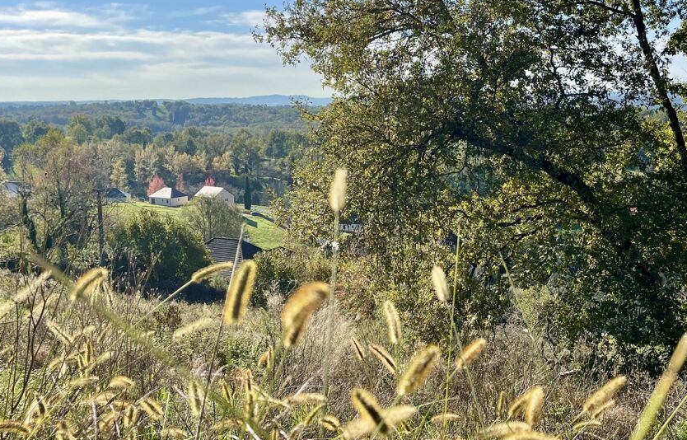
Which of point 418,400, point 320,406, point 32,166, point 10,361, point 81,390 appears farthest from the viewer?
point 32,166

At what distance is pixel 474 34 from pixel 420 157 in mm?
1997

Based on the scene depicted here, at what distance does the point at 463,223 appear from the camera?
10438mm

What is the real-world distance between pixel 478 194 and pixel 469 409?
25.3 feet

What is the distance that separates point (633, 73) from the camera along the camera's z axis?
987cm

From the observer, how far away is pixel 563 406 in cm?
320

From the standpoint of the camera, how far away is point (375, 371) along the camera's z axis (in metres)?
4.10

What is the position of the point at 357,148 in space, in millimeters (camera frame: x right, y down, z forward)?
(233, -1119, 10083)

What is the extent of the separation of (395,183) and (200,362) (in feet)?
20.4

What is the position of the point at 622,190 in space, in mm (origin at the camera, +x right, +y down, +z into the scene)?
(4280, -445, 9651)

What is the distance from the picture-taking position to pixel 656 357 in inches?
347

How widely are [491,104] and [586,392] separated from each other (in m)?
5.79

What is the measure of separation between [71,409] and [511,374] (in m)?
2.00

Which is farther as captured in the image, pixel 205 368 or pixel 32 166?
pixel 32 166

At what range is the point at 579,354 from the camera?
29.9 feet

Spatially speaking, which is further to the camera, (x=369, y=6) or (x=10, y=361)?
(x=369, y=6)

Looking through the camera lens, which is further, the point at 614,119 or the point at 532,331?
the point at 614,119

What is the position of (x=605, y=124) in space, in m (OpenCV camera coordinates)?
(4.00, -1.45, 9.57)

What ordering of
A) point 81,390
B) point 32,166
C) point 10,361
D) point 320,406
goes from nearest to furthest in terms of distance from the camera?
point 320,406
point 81,390
point 10,361
point 32,166

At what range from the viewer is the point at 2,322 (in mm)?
2219

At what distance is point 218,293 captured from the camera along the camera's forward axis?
32.3 metres

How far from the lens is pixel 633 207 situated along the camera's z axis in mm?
9503

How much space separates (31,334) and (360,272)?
8972 millimetres
